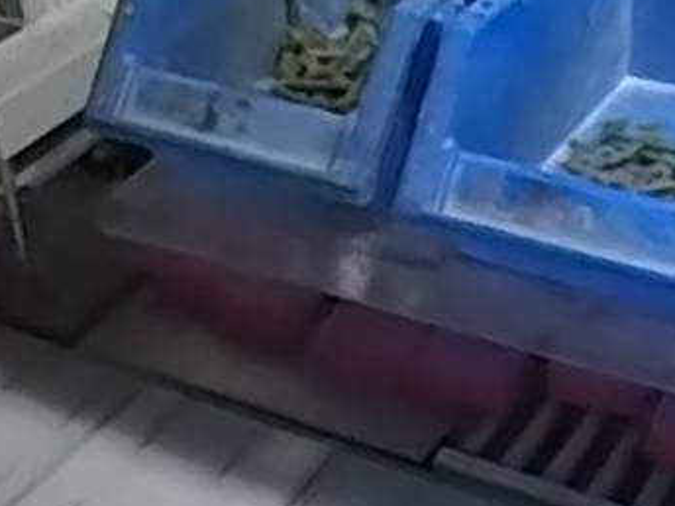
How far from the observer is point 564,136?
0.551 m

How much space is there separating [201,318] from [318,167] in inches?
6.92

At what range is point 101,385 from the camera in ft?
2.011

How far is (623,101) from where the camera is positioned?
58.1 centimetres

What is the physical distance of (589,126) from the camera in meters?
0.563

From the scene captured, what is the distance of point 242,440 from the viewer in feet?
1.897

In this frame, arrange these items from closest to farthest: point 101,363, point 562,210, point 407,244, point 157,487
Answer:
point 562,210
point 407,244
point 157,487
point 101,363

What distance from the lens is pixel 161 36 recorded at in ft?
1.803

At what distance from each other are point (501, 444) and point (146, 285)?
188 millimetres

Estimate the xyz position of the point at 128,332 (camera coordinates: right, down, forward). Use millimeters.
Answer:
(-94, 36, 650)

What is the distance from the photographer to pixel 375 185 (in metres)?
0.476

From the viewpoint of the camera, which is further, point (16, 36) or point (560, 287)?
point (16, 36)

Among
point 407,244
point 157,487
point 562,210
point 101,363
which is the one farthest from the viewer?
point 101,363

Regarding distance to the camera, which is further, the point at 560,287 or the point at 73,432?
the point at 73,432

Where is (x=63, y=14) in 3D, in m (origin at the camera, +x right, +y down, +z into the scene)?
(-0.127, -0.110, 0.677)

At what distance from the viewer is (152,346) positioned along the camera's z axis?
25.31 inches

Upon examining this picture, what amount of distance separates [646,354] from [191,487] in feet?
0.628

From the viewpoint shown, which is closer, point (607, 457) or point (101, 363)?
point (607, 457)

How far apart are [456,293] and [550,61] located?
97 mm

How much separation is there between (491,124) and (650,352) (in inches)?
3.71

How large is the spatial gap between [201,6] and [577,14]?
0.471ft

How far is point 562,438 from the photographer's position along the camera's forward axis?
0.577 m

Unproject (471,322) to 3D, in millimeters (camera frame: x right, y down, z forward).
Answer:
(45, 23, 484)
